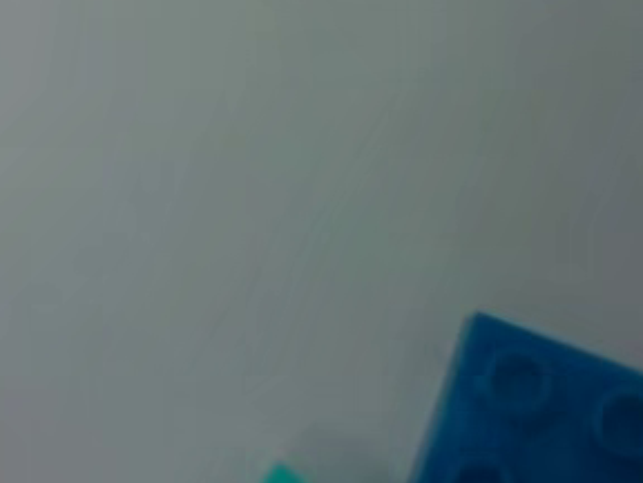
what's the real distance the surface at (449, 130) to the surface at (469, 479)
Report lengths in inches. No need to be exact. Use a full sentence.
Going straight from the surface at (449, 130) to the surface at (469, 479) covers 2 inches.
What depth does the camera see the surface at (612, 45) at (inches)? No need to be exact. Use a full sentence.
The camera's distance to the surface at (612, 45) comes out to 8 inches.
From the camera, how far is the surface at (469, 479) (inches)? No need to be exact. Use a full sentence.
The distance from the camera to the surface at (469, 479) is 7 inches.
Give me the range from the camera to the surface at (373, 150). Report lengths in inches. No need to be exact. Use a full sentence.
Relative to the camera, the surface at (373, 150) sits at a depth of 8 inches.
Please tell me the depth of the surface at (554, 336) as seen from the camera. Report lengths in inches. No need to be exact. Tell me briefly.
The surface at (554, 336) sits 8 inches from the camera.
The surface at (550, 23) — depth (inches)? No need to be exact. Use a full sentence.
Seen from the camera, the surface at (550, 23) lies at a depth of 8 inches.
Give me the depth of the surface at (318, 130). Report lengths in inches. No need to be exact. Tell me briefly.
The depth at the surface at (318, 130) is 8 inches.
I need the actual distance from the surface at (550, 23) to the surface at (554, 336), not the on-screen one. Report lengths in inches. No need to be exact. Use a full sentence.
The straight-line distance between the surface at (550, 23) and the surface at (554, 336) is 2 inches.
